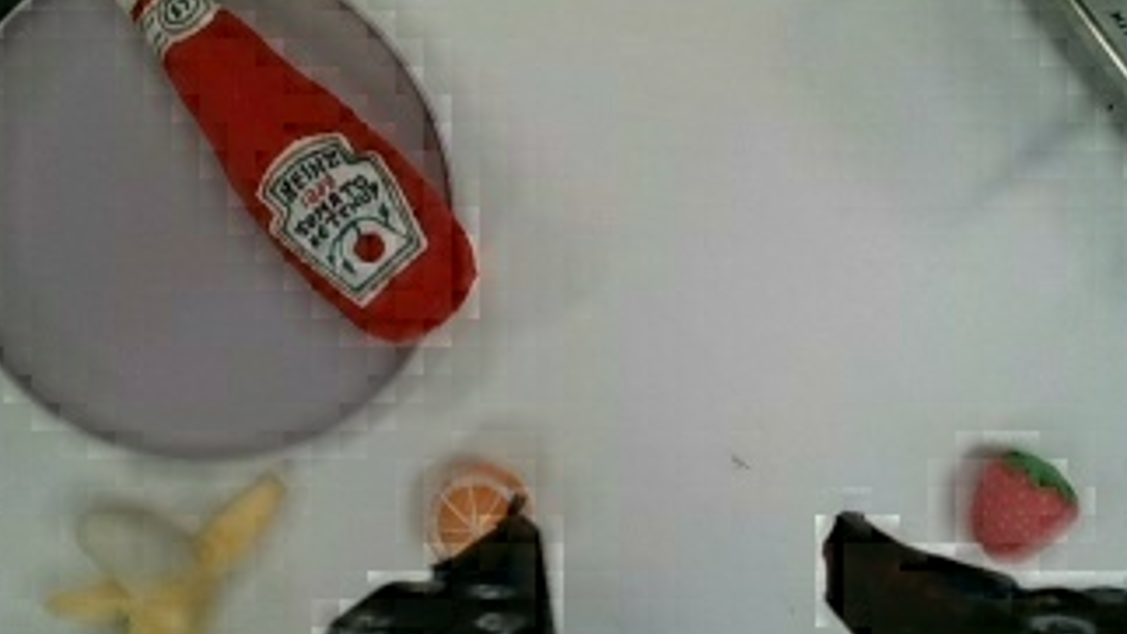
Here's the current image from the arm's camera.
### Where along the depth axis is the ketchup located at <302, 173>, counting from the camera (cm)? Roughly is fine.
47

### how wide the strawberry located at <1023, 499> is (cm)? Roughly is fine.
5

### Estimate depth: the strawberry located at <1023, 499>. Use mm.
540

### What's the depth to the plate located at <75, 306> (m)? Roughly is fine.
0.53

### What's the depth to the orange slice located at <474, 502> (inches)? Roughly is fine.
21

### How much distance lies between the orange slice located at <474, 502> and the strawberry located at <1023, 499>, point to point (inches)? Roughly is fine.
11

